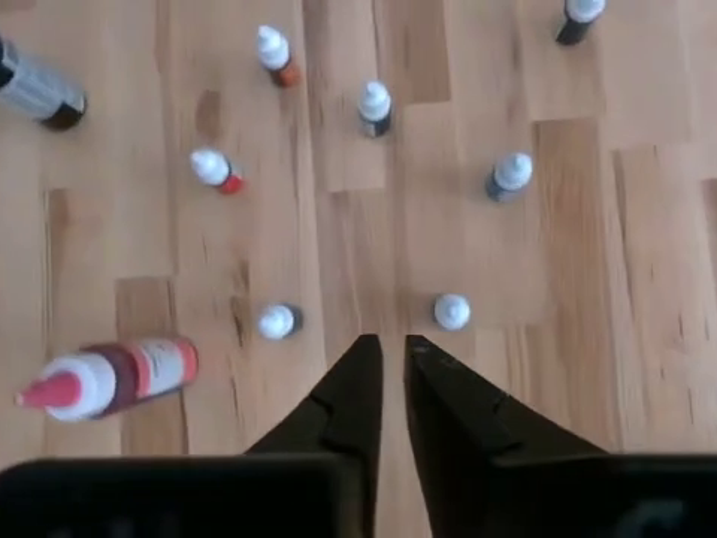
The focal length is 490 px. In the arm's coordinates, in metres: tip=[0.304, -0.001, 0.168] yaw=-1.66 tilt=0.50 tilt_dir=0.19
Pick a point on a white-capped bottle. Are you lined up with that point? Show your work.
White-capped bottle: pixel (510, 178)
Spot straight below the gripper: (411, 337)
Gap right in the image ~ 0.052 m
Gap up in the image ~ 0.082 m
Image right, in the arm's axes = (cos(yaw), sin(yaw)) = (cos(-1.66), sin(-1.66)) = (-0.089, -0.996)
Image up, in the arm's axes = (-sin(yaw), cos(yaw)) = (0.996, -0.089)
Move = gap right * image right + gap up * image up = 0.052 * (-0.089, -0.996) + 0.082 * (0.996, -0.089) = (0.077, -0.059) m
Target = tip + move = (0.304, -0.001) + (0.077, -0.059) = (0.381, -0.060) m
Distance to move = sqrt(0.077**2 + (-0.059)**2) = 0.097 m
Lined up (within 0.02 m)? 0.097 >= 0.02, so no
